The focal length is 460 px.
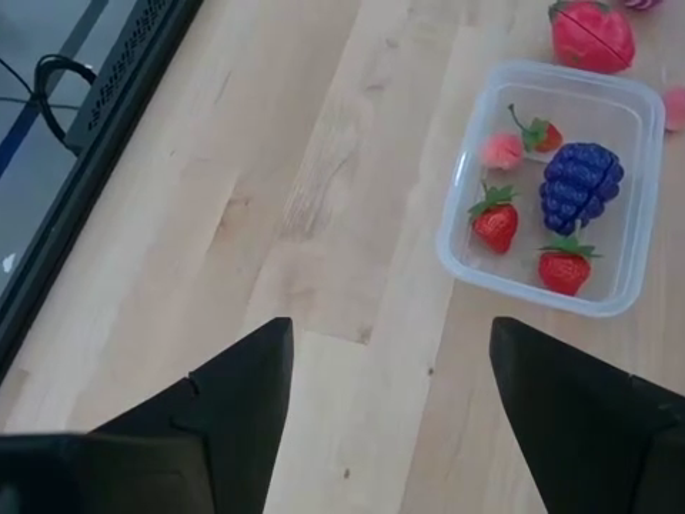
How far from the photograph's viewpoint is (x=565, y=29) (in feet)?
1.173

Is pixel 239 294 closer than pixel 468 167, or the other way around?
pixel 468 167

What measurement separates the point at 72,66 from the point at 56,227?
125.3 cm

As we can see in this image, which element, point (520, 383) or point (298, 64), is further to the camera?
point (298, 64)

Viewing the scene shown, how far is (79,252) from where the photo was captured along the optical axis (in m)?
0.377

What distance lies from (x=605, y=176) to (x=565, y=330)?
106mm

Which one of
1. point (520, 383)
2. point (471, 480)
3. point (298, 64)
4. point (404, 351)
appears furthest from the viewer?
point (298, 64)

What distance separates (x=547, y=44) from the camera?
1.307ft

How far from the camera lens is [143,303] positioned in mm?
355

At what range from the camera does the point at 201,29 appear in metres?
0.450

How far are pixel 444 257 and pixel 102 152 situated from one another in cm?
29.8

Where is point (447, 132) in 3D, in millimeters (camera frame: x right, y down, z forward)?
(86, -102, 378)

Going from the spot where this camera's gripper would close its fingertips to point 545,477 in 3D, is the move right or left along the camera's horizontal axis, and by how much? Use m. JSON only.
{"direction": "right", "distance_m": 0.024}

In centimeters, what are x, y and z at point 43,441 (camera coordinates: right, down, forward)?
(-2.3, 1.4, 3.5)

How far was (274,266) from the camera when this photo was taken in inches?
13.92

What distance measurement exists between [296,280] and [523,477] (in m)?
0.201

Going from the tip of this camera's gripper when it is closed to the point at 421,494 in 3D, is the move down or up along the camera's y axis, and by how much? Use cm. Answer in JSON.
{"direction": "down", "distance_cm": 12.9}

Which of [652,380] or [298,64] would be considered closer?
[652,380]

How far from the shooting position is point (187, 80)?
1.407 feet

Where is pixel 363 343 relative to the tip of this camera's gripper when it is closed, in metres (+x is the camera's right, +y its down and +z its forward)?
(0.002, 0.040, 0.215)

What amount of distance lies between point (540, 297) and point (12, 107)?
189.6 centimetres

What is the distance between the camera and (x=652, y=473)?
0.056m

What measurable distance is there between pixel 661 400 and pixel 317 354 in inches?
10.74

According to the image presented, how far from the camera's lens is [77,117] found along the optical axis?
2.628 feet

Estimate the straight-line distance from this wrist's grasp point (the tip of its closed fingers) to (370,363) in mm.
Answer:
216

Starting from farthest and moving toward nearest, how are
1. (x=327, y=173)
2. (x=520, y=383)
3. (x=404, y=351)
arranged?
(x=327, y=173) → (x=404, y=351) → (x=520, y=383)

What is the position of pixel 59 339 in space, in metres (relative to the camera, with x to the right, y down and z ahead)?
(-0.215, 0.062, 0.353)
